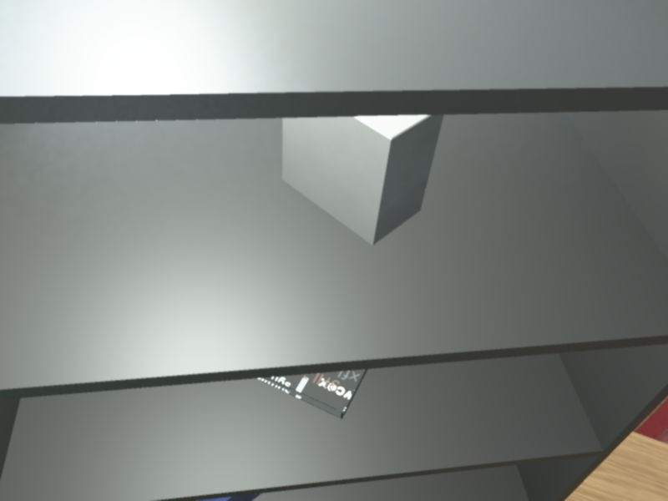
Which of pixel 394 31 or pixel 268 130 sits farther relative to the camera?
pixel 268 130

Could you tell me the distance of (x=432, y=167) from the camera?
0.481 m

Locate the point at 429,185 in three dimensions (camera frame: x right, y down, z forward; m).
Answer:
(0.076, -0.052, 0.465)

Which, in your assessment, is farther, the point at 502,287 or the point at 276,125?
the point at 276,125

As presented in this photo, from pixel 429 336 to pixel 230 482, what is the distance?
0.750 feet

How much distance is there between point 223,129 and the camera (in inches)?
19.57

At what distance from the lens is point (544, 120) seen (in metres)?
0.540

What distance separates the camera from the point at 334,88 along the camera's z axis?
0.213 metres

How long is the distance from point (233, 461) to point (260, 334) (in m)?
0.186

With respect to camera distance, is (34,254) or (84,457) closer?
(34,254)

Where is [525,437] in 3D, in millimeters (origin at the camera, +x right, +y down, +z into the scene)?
(172, 168, 523)

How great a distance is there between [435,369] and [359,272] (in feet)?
0.692

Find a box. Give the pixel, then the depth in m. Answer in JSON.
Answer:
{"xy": [361, 167], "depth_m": 0.380}

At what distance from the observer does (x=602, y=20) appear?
26.7cm

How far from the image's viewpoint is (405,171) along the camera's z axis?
386 millimetres

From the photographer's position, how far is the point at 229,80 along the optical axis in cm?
21.2

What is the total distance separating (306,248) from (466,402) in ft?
0.793

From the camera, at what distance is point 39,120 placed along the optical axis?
204mm
